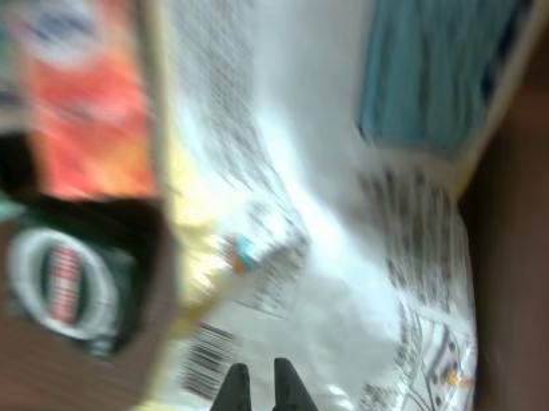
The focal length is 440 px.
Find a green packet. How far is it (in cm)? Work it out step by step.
Location: (80, 255)
Opposite edges: (16, 235), (139, 305)
Apparent size = √((139 − 16)² + (305 − 235)²) = 142 px
True size ≈ 6.6 cm
Distance from the camera = focal length × true size / apparent size = 440 × 6.6 / 142 = 20.5 cm
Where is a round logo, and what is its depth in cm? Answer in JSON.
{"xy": [62, 280], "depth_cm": 20.0}
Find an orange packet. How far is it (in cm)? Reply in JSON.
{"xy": [76, 38], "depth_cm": 14.8}
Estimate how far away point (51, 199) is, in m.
0.196
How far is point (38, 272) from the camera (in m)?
0.203
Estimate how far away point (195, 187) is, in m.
0.150
